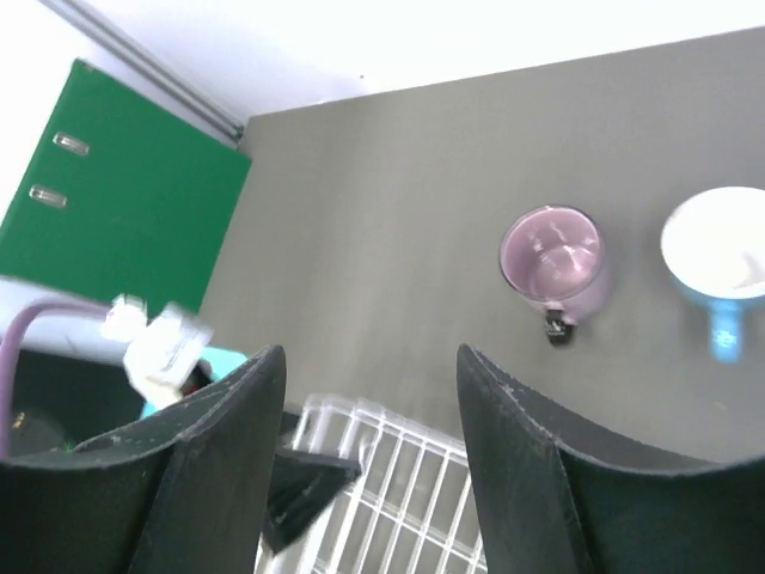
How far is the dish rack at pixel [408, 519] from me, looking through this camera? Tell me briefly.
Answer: About 48.9 cm.
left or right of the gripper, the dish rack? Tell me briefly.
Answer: My answer: right.
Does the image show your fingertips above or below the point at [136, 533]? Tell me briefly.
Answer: The fingertips appear above the point at [136, 533] in the image.
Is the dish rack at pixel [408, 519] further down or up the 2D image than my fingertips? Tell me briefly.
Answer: In the 2D image, the dish rack at pixel [408, 519] appears further down.
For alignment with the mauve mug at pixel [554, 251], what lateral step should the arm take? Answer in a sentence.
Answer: I'd say 18.6 cm right.
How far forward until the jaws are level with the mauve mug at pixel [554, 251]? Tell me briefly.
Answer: Approximately 26.8 cm.
